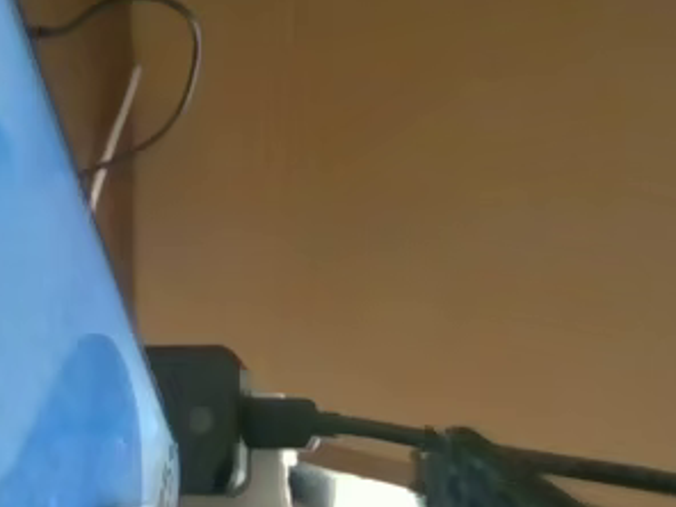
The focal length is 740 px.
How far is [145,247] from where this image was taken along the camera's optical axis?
89.6cm

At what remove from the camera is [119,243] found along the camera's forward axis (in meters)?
0.837

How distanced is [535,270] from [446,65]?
0.240 m

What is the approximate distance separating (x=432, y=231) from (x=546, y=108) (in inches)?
6.71

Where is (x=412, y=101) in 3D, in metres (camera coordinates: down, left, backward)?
(-0.159, -0.074, -0.792)

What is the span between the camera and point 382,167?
32.33 inches

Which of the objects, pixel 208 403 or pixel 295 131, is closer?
pixel 208 403

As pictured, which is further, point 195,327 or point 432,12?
point 195,327

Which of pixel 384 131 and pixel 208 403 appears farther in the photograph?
pixel 384 131

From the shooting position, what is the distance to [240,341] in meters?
0.928

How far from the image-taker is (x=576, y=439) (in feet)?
3.001

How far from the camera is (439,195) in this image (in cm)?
82.6

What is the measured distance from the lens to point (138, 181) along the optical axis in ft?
2.819

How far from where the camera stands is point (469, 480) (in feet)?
0.345

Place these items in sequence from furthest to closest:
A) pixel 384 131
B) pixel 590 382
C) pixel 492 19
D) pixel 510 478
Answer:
pixel 590 382
pixel 384 131
pixel 492 19
pixel 510 478

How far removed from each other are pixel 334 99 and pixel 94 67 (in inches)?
10.10

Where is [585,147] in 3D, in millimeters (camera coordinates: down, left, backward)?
(-107, -240, -791)

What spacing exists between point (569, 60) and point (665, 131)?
11.4 centimetres

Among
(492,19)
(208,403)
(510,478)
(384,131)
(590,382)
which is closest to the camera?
(510,478)

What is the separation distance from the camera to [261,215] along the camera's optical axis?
86.0 centimetres

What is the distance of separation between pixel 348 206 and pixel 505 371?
0.841ft

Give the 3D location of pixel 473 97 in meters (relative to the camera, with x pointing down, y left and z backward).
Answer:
(-0.160, -0.134, -0.784)

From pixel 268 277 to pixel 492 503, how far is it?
0.799 m
